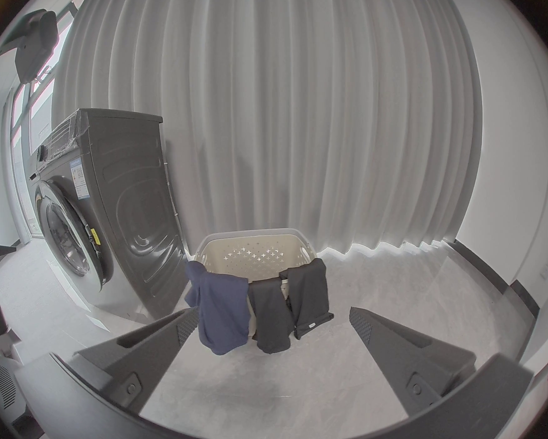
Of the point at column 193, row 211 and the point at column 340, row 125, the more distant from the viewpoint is the point at column 193, row 211.
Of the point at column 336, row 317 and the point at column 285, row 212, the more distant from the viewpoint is the point at column 285, row 212.
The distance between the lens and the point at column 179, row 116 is 69 cm.
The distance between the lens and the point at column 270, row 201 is 90 cm.
